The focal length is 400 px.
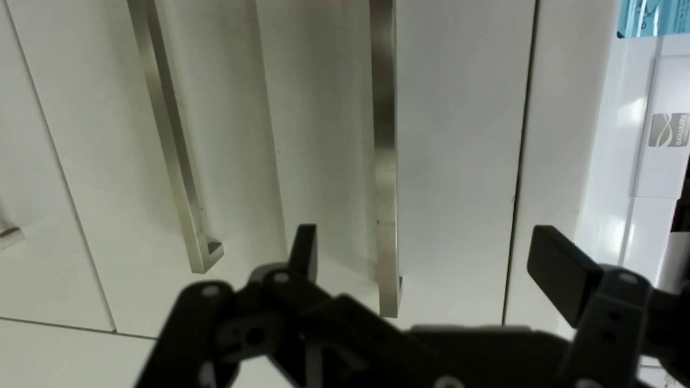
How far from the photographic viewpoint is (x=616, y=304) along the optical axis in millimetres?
96

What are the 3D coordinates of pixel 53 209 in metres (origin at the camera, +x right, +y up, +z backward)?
(-0.280, -0.013, -0.378)

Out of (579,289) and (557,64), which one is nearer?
(579,289)

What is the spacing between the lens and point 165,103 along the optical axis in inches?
10.83

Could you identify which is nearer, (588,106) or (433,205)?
(588,106)

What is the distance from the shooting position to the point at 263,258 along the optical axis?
0.345m

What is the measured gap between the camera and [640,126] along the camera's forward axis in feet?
1.184

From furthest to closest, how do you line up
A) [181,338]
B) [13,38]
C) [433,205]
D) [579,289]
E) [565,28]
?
[13,38] → [433,205] → [565,28] → [579,289] → [181,338]

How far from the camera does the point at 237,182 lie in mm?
322

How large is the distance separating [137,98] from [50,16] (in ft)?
0.290

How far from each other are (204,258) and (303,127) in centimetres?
14.2

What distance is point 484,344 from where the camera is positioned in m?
0.091

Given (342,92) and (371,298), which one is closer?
(342,92)

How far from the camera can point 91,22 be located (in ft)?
0.981

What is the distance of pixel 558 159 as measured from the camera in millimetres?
234

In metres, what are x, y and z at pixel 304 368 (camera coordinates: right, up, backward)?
(-0.011, -0.044, -0.101)

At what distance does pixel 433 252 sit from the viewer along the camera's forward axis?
275mm

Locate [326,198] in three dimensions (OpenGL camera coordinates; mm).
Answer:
(-14, -1, -272)

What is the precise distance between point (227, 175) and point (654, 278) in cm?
42.7

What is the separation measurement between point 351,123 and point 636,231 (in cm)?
32.5

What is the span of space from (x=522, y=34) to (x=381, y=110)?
0.087 meters

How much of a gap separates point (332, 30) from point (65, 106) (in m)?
0.249

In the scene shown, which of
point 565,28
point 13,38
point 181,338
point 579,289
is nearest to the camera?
point 181,338
